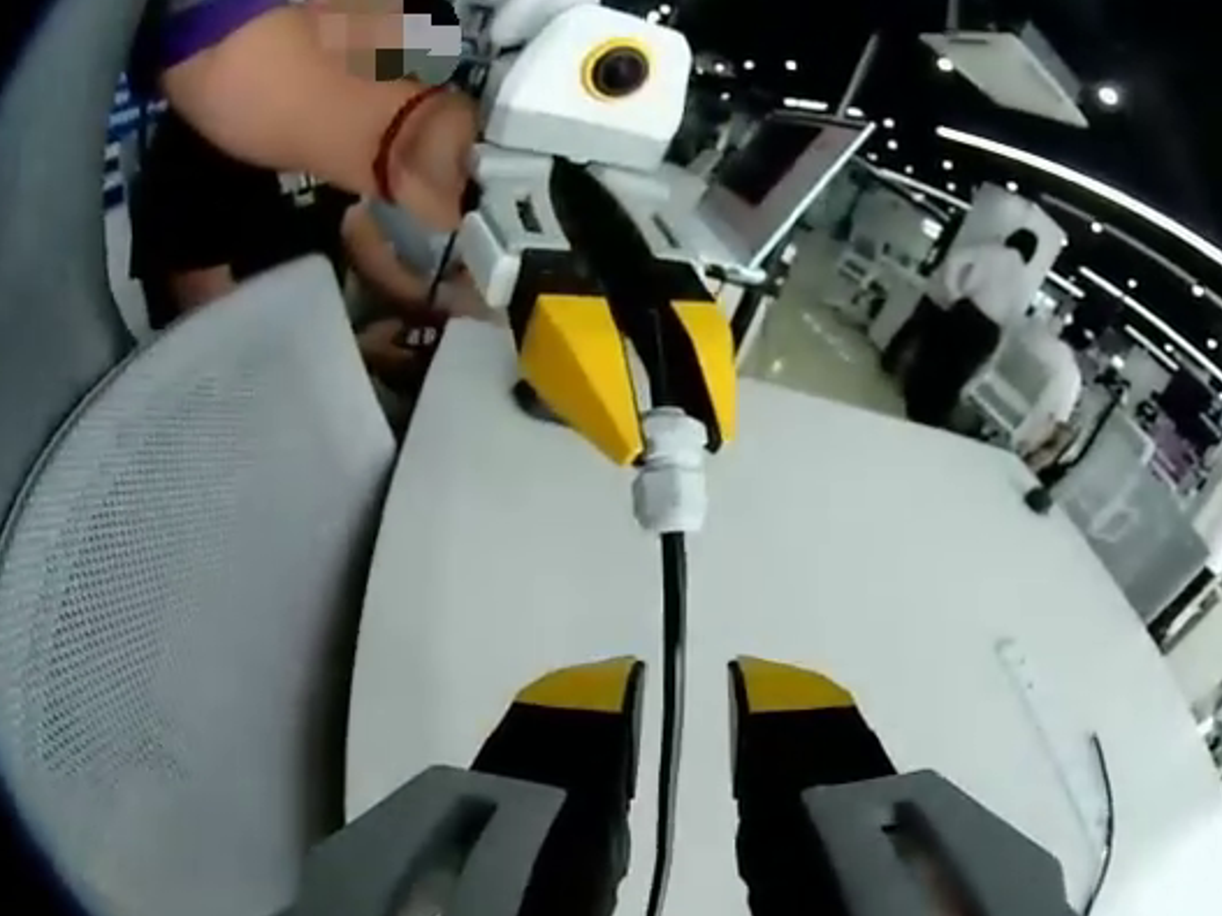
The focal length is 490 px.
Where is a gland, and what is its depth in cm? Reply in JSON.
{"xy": [671, 481], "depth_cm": 12.5}
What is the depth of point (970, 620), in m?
0.428
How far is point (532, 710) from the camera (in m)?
0.080
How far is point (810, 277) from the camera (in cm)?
464.2
